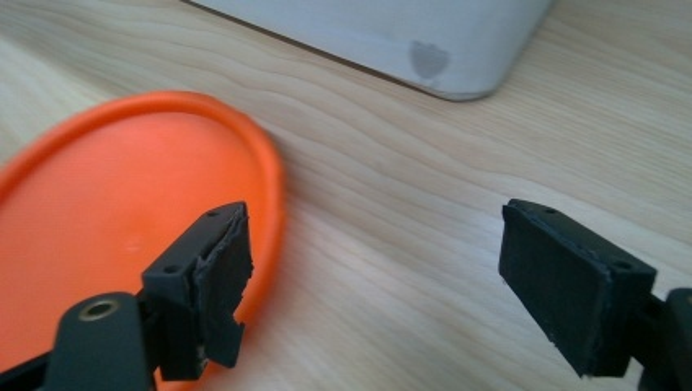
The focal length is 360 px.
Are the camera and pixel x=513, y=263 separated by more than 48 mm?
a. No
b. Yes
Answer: b
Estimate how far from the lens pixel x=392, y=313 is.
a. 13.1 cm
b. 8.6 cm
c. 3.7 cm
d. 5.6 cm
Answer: a
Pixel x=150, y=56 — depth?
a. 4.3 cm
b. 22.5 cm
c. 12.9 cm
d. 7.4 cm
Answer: b
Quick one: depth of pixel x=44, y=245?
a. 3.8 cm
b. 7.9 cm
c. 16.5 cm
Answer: c
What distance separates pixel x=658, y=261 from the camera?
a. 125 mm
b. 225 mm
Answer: a
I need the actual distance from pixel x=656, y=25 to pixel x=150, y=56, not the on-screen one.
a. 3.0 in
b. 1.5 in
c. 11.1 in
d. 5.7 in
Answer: c
